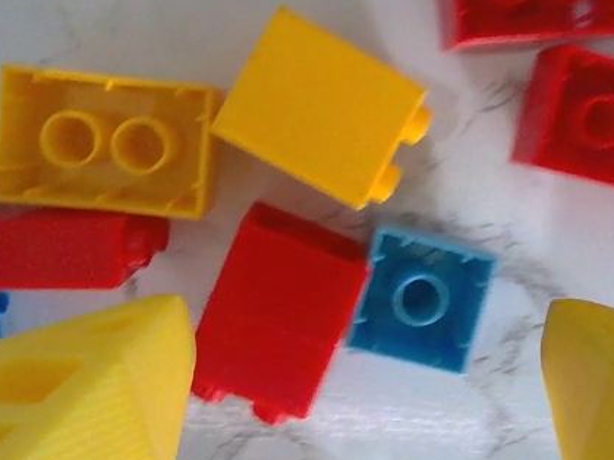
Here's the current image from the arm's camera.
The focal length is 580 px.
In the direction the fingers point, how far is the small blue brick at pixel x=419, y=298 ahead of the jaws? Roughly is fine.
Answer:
Roughly 40 millimetres.
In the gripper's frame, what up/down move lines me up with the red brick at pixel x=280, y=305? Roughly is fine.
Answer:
The gripper should go 22 millimetres down.
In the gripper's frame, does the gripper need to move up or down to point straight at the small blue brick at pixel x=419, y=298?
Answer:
Move down.
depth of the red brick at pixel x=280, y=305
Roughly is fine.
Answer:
I'd say 130 millimetres.
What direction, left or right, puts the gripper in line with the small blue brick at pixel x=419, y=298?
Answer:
The small blue brick at pixel x=419, y=298? right.
